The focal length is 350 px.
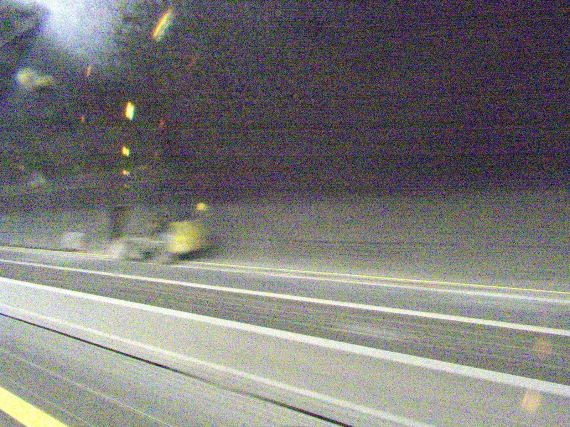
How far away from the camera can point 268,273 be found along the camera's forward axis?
392 inches

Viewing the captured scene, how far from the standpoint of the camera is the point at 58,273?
412 inches

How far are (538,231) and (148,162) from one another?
13761mm

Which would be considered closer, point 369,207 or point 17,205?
point 369,207

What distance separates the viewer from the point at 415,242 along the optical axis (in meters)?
9.30

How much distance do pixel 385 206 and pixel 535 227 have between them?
3.55 metres

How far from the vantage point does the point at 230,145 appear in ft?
40.1

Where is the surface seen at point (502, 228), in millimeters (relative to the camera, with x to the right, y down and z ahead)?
(5215, 343, 8277)

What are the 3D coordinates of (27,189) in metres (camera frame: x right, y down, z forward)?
(-15.71, -1.41, 21.78)

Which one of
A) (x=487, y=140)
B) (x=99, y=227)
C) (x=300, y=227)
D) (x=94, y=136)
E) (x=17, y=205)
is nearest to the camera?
(x=487, y=140)

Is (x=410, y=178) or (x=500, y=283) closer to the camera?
(x=500, y=283)

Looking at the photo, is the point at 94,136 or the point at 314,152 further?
the point at 94,136

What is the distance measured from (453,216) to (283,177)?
528 centimetres

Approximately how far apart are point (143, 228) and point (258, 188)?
4.55m

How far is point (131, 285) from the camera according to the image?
830cm

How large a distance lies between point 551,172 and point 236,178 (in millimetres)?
9175

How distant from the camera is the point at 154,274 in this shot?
9986mm

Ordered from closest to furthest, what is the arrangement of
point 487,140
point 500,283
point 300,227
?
point 500,283
point 487,140
point 300,227

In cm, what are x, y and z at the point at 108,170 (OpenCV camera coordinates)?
(-826, -194, 1659)

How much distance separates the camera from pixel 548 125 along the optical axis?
7589mm

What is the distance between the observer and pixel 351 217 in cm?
1040

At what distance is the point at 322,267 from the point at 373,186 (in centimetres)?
271

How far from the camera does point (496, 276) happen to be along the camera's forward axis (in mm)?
8071
